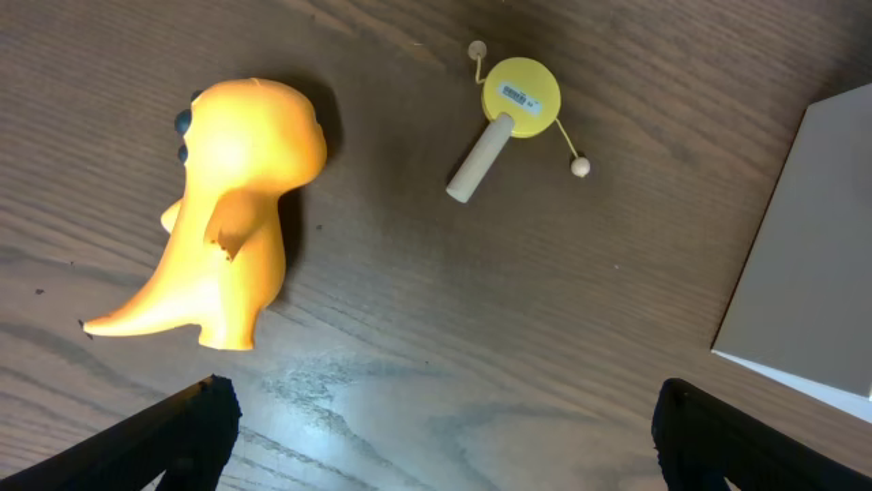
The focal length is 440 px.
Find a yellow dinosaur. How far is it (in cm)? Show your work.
Pixel: (252, 135)
Endpoints: (172, 328), (288, 87)
Size in pixels = √((288 - 172)² + (328 - 87)²) = 267 px
True size ≈ 13.2 cm
Distance from the camera = focal length · true size / size in pixels = 440 · 13.2 / 267 = 21.8 cm
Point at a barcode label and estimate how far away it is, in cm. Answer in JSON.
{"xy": [510, 93], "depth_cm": 27.4}
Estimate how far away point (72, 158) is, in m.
0.26
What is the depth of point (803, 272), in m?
0.25
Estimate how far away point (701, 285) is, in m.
0.30
